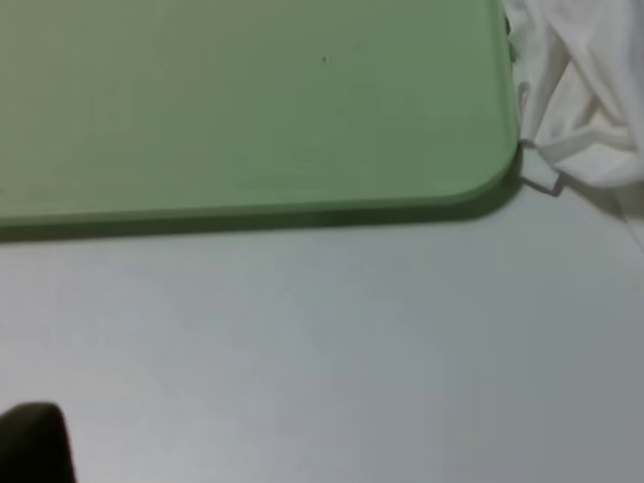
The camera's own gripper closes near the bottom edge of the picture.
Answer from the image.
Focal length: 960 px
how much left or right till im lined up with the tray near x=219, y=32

Left by 9.3 centimeters

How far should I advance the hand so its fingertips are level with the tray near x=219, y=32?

31.0 centimeters

